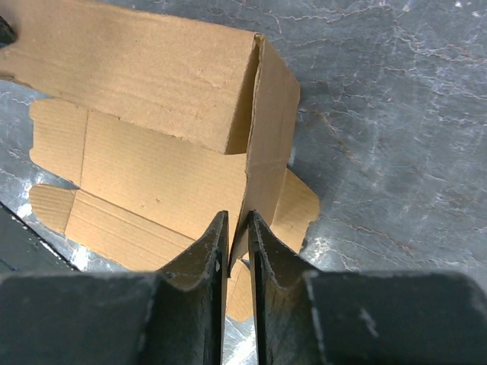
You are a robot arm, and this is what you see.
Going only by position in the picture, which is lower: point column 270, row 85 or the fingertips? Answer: the fingertips
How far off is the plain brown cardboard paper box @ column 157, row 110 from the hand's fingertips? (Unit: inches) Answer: ~2.5 inches
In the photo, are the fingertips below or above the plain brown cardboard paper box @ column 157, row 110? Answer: below
